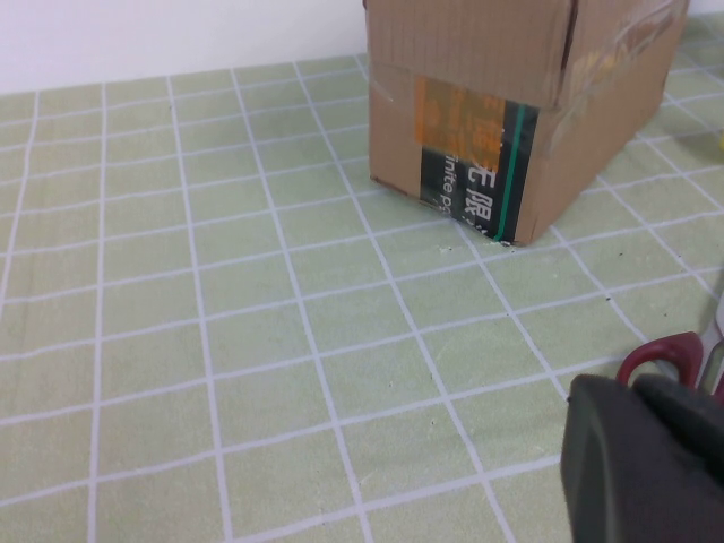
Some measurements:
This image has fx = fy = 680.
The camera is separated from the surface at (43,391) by 30 cm.
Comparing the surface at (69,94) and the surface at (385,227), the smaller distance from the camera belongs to the surface at (385,227).
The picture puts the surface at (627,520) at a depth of 7 cm.
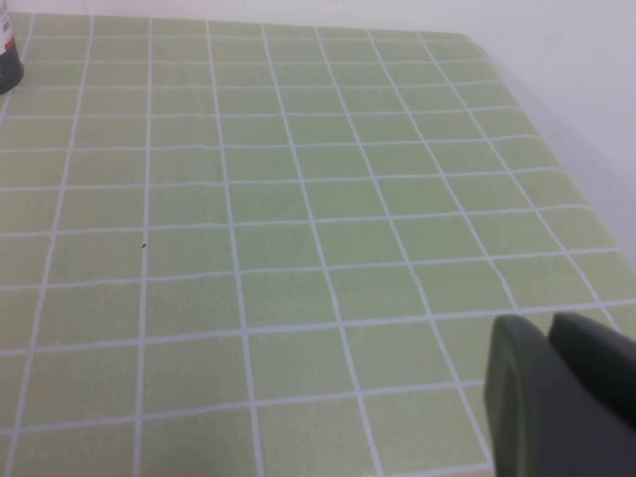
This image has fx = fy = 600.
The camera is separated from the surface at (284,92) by 47 cm.
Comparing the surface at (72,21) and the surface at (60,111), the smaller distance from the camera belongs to the surface at (60,111).
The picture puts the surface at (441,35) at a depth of 58 cm.
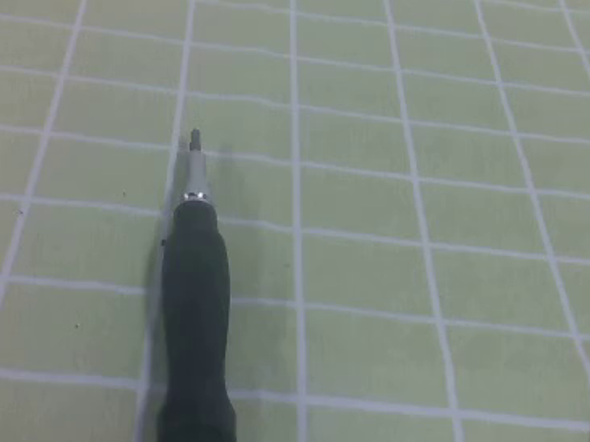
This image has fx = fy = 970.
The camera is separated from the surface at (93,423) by 28 cm.
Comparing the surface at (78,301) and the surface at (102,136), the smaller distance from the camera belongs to the surface at (78,301).
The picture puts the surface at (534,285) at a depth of 36 cm.
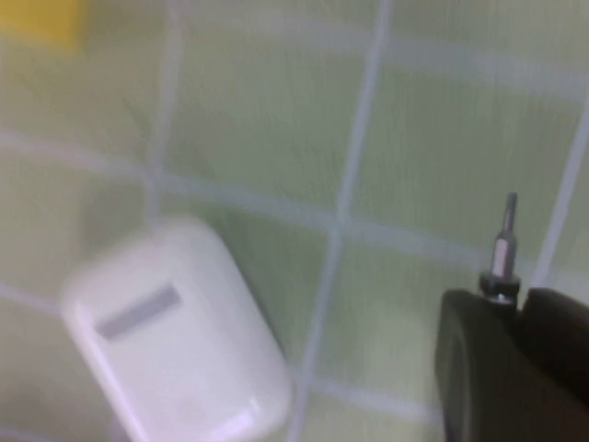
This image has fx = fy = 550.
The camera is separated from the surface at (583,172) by 14 cm.
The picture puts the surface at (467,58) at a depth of 14 cm.
